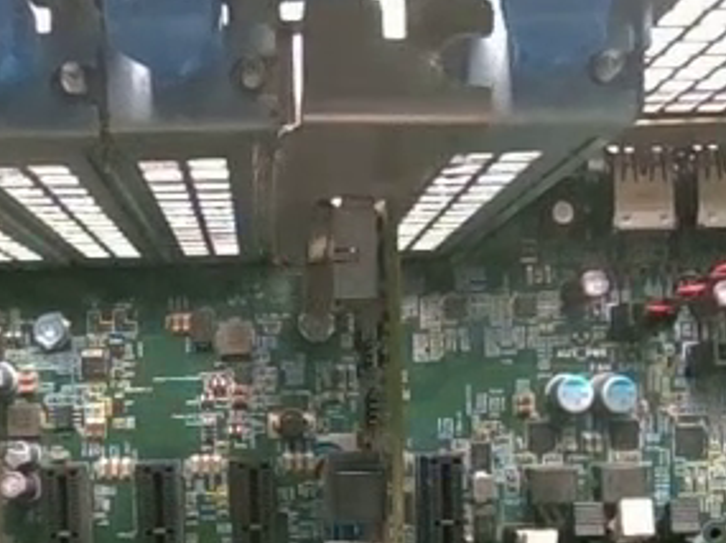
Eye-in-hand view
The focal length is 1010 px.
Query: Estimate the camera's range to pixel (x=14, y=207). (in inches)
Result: That's 6.0 in.
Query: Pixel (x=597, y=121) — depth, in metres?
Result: About 0.122 m.
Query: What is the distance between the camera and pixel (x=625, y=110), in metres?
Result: I'd estimate 0.122 m.
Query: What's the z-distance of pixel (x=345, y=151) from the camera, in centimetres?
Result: About 12.9 cm from the camera.
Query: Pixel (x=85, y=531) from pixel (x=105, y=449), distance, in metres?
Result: About 0.018 m apart.
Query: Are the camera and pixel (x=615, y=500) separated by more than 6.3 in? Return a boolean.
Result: True
